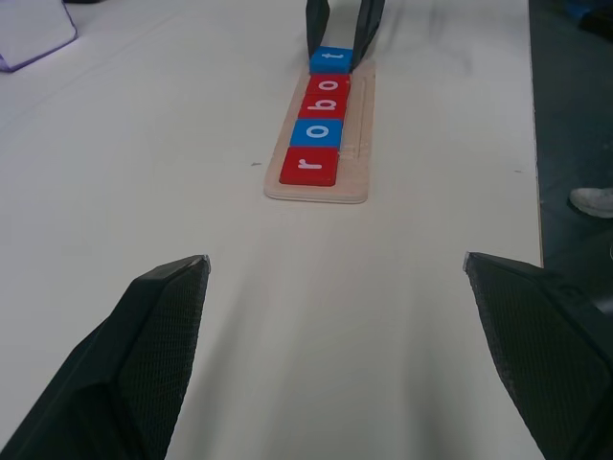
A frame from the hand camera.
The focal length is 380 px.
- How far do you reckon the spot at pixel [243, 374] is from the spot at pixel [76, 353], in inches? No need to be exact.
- About 4 in, straight-line.
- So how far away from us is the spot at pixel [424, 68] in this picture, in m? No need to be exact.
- I'd estimate 0.31 m.
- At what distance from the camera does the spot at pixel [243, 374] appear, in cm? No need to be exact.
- Approximately 16 cm.
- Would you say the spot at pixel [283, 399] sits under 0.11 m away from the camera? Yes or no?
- no
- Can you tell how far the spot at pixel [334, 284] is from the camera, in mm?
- Somewhere near 188 mm.
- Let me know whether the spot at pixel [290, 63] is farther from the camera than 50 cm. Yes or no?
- no
